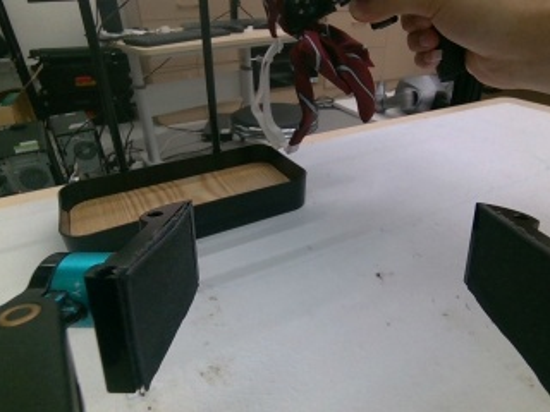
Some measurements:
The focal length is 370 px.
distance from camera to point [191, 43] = 1.5 metres
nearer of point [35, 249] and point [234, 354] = point [234, 354]
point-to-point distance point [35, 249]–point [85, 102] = 2.5 metres
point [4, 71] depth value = 2.5 metres
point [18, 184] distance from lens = 1.3 metres
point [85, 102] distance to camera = 2.5 metres
